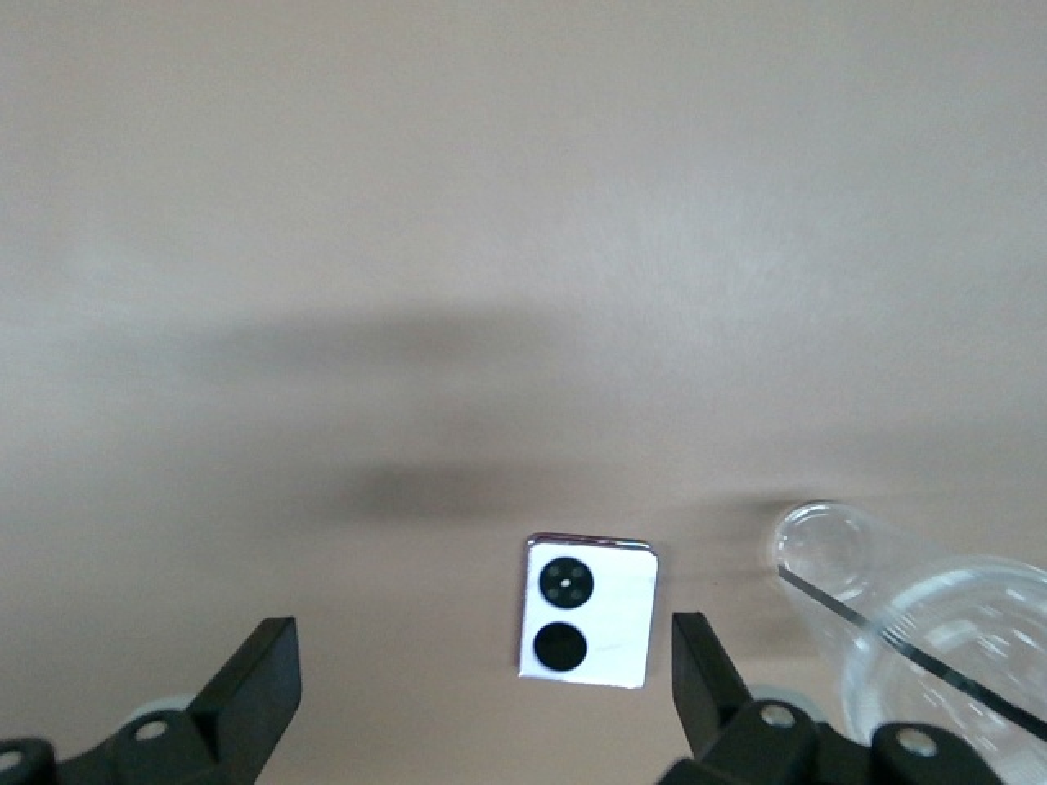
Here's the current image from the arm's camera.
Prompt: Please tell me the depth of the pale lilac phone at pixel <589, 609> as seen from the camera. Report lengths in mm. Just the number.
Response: 369

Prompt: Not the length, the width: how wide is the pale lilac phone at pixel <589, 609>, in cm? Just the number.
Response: 7.6

